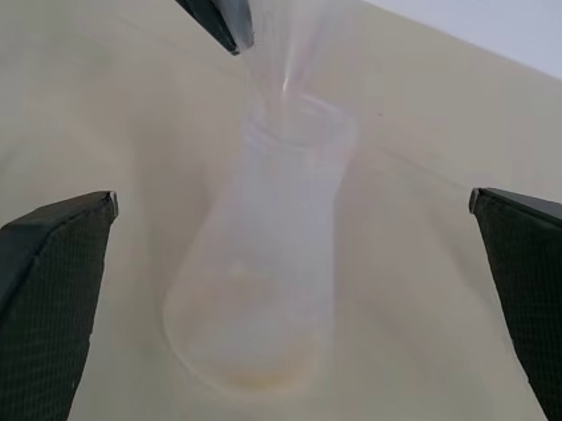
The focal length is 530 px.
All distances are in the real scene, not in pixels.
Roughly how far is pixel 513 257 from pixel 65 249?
0.07 metres

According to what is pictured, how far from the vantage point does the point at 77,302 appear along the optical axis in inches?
3.17

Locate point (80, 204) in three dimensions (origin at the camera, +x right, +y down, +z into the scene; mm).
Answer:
(-35, -1, 90)

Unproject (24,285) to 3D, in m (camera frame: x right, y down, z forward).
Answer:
(-0.031, 0.009, 0.064)

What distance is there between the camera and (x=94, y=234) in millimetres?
90

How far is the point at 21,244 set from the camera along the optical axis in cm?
7.0

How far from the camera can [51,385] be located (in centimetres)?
7.1

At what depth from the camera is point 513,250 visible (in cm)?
8.6

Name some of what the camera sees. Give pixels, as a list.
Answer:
- funnel (281,11)
- bottle (264,272)

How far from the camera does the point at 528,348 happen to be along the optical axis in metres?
0.08

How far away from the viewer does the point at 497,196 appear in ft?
0.30

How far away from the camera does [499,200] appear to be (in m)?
0.09
